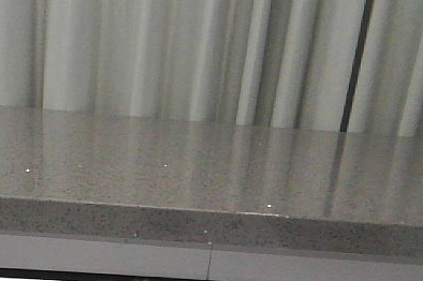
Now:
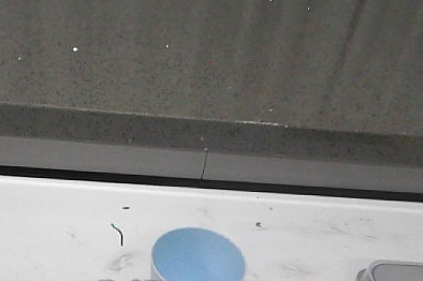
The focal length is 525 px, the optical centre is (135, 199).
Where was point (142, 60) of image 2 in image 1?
[143, 173]
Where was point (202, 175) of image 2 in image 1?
[207, 275]
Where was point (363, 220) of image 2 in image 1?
out of view
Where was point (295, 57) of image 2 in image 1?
[287, 175]
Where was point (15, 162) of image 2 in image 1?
[18, 262]
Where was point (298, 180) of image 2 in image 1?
[306, 279]
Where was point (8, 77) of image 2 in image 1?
[16, 181]
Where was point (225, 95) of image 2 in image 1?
[225, 197]
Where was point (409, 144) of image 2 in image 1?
[411, 235]
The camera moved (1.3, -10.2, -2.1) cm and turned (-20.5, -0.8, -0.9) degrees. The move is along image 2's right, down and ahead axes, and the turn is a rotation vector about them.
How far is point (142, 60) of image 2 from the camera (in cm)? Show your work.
Match in image 1: (143, 173)
Lens distortion: small
Corrected for the turn = (143, 173) rotated by (20.5, 0.8, 0.9) degrees = (153, -27)
Parallax in y = -27 - 60 = -87 px
Pixels from centre = -27 - 199 = -226 px
Depth = (focal length * move down - pixels from centre * move ahead) / parallax = (525 * (-10.2) - (-226) * (-2.1)) / (-87) = (-5355 - 474.6) / (-87) = -5829.6 / (-87) = 67.0 cm
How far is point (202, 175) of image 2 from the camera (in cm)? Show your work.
Match in image 1: (207, 275)
Lens distortion: small
Corrected for the turn = (207, 275) rotated by (20.5, 0.8, 0.9) degrees = (216, 86)
Parallax in y = 86 - 175 = -89 px
Pixels from centre = 86 - 199 = -113 px
Depth = (focal length * move down - pixels from centre * move ahead) / parallax = (525 * (-10.2) - (-113) * (-2.1)) / (-89) = (-5355 - 237.3) / (-89) = -5592.3 / (-89) = 62.8 cm
